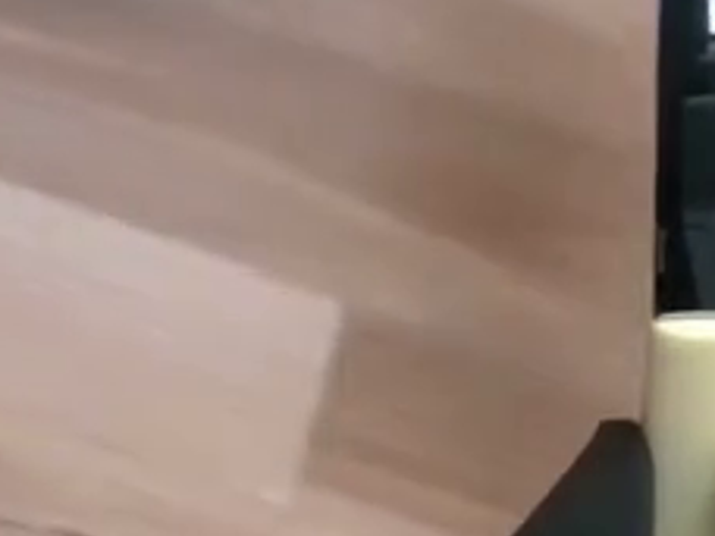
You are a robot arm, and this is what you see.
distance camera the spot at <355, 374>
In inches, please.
6.5

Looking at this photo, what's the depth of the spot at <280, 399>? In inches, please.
6.7

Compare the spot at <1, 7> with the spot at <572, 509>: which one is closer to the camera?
spot at <572, 509>

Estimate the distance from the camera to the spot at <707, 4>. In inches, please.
3.4

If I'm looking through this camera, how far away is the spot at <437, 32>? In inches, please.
5.8

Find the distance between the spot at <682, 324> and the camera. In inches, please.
3.6

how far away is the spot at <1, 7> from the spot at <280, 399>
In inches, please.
2.8

